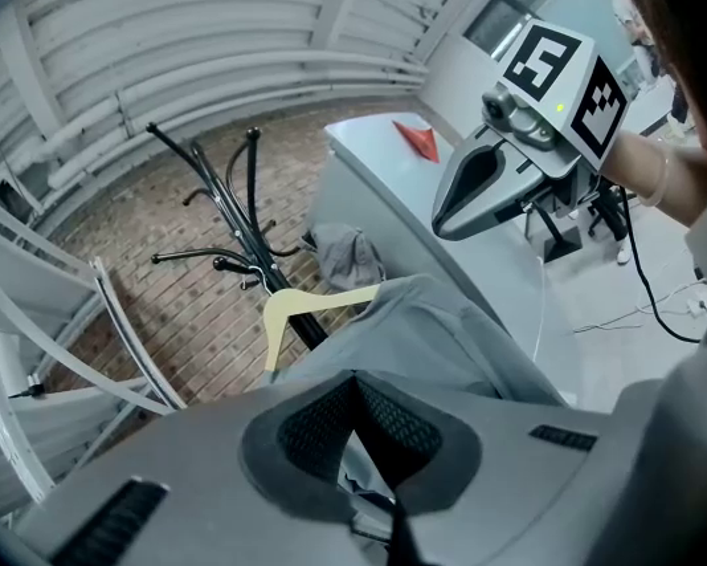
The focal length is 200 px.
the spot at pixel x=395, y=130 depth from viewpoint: 49.2 cm
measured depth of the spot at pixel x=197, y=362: 65.4 cm
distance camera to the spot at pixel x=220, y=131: 95.0 cm
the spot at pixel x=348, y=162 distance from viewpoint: 43.0 cm
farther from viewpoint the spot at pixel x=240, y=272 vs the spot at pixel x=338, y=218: The spot at pixel x=338, y=218
